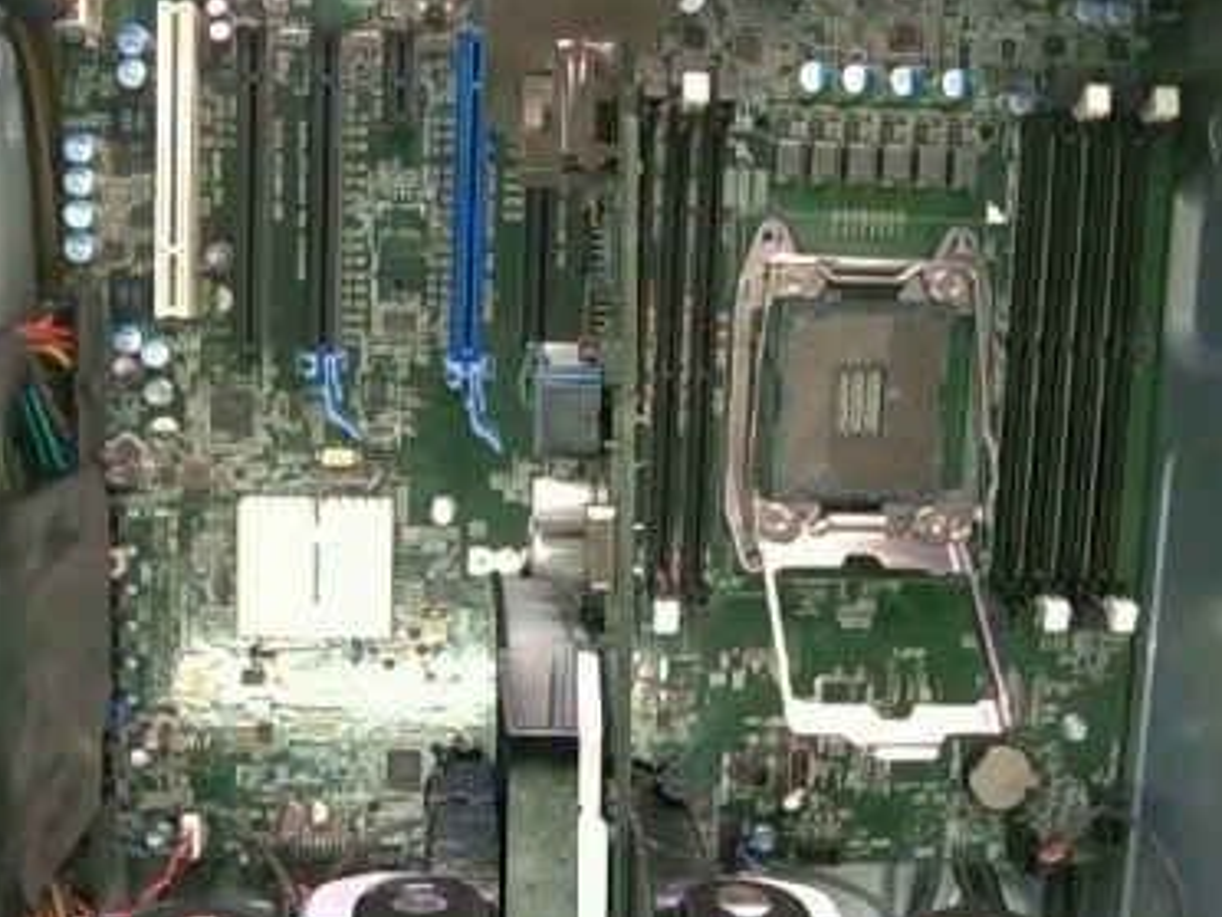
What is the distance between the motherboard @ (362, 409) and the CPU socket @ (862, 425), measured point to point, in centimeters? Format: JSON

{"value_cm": 14.6}

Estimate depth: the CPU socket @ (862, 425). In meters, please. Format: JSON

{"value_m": 0.381}

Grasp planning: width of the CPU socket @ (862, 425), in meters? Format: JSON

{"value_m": 0.080}

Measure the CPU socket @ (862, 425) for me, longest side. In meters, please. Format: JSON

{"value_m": 0.137}

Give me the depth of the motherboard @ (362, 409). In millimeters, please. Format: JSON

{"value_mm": 375}

